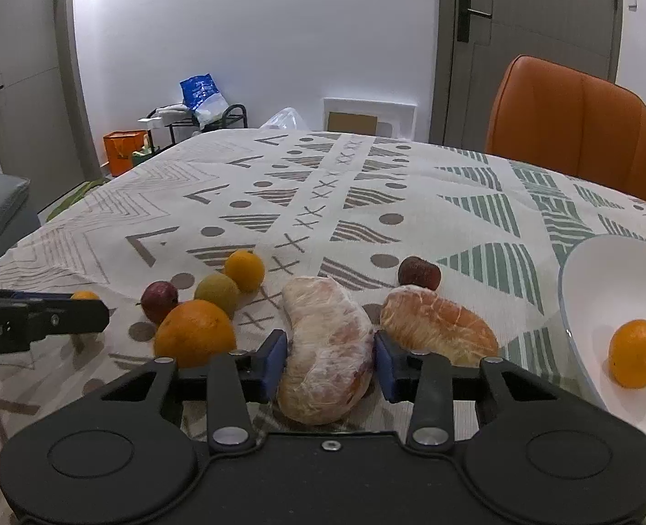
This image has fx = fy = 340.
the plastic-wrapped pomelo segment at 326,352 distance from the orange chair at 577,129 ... 724 mm.
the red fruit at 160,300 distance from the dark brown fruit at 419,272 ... 149 mm.
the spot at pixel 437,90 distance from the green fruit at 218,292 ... 1556 mm.
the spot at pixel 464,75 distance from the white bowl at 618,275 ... 1467 mm.
